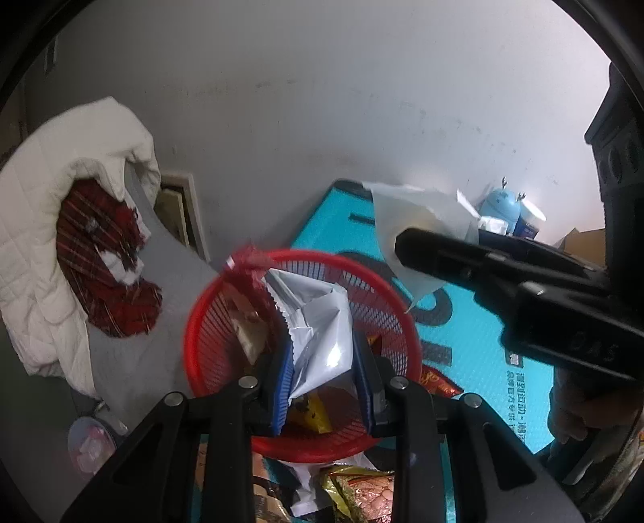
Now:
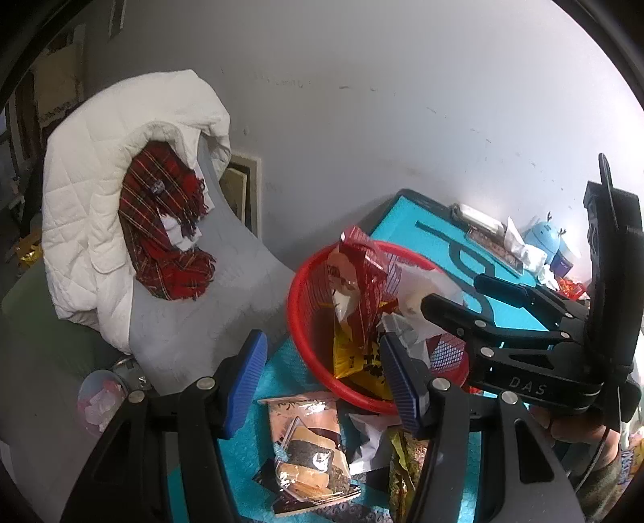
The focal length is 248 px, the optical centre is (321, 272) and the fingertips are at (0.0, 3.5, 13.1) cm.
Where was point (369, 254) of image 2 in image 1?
[263, 275]
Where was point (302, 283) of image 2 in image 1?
[195, 322]
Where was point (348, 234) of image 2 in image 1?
[239, 258]
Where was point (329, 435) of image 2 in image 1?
[259, 482]
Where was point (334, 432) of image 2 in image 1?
[263, 479]
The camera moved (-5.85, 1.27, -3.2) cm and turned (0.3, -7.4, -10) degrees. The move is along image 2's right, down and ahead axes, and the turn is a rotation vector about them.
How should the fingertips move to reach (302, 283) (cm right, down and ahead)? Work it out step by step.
In image 1: (195, 322)
Lens distortion: too large to triangulate
Depth ≈ 20.9 cm
Right of the camera = (x - centre x) * depth / focal length = (302 - 321) * 20.9 / 248 = -1.6 cm
Down from the camera = (y - centre y) * depth / focal length = (283 - 272) * 20.9 / 248 = 0.9 cm
Offset = (right, down, depth) - fingertips = (-1.6, 0.9, 20.9) - (0.0, 3.5, 13.1) = (-1.6, -2.6, 7.8) cm
Would closing now pinch that exact spot? no
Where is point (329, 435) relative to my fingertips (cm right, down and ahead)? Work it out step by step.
In image 1: (259, 482)
Lens distortion: too large to triangulate
Depth ≈ 15.7 cm
Right of the camera ≈ 0.6 cm
Down from the camera ≈ 12.3 cm
Offset = (right, down, depth) - fingertips = (0.6, 12.3, 15.7) - (0.0, 3.5, 13.1) = (0.6, 8.8, 2.6) cm
Would closing now pinch that exact spot? no
